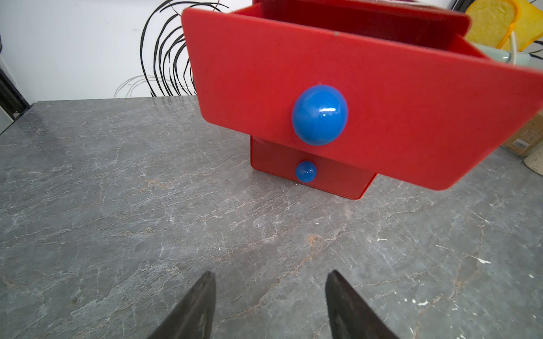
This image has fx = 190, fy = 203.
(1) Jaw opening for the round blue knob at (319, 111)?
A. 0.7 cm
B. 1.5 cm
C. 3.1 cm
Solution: C.
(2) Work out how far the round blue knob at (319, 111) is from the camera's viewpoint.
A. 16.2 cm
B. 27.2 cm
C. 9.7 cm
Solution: C.
